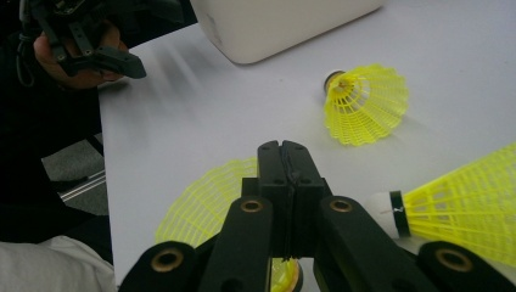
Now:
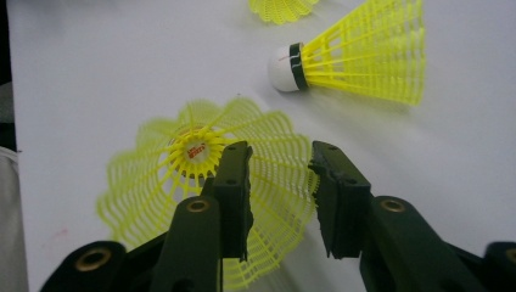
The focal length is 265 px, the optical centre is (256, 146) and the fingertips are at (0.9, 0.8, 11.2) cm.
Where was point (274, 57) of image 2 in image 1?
[374, 208]
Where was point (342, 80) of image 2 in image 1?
[454, 234]
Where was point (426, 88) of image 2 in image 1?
out of view
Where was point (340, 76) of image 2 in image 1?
[451, 229]
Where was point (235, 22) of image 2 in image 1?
[311, 140]
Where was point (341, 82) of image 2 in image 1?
[453, 236]
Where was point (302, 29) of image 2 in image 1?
[384, 153]
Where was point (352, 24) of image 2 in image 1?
[464, 180]
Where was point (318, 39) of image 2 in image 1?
[422, 189]
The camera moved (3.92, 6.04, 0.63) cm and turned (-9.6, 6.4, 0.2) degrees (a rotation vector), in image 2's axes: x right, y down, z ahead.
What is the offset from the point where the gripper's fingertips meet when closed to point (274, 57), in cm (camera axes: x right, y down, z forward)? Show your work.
Same point in image 1: (374, 208)
Lens distortion: small
With the camera's turn undone = (374, 208) rotated by (9.6, -6.4, -0.2) degrees = (338, 161)
Shift in y = 161 - 57 = 104 px
Pixels from centre = 161 - 146 = 15 px
Depth = (focal length × move down - pixels from centre × move ahead) / shift = (265 × 6.04 - 15 × 0.63) / 104 = (1600.6 - 9.45) / 104 = 1591.15 / 104 = 15.3 cm
Right of the camera = (x - centre x) × depth / focal length = (274 - 256) × 15.3 / 265 = 1.0 cm
Down from the camera = (y - centre y) × depth / focal length = (57 - 146) × 15.3 / 265 = -5.1 cm
Offset = (right, down, depth) - fingertips = (1.0, -5.1, 15.3) - (0.9, 0.8, 11.2) = (0.1, -5.9, 4.1) cm
Between the fingers? no
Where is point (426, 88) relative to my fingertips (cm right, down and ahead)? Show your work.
Same point in image 1: out of view, so can't triangulate
Depth ≈ 15.7 cm
Right of the camera = (x - centre x) × depth / focal length = (426 - 256) × 15.7 / 265 = 10.1 cm
Down from the camera = (y - centre y) × depth / focal length = (88 - 146) × 15.7 / 265 = -3.4 cm
Offset = (right, down, depth) - fingertips = (10.1, -3.4, 15.7) - (0.9, 0.8, 11.2) = (9.2, -4.2, 4.5) cm
Between the fingers? no
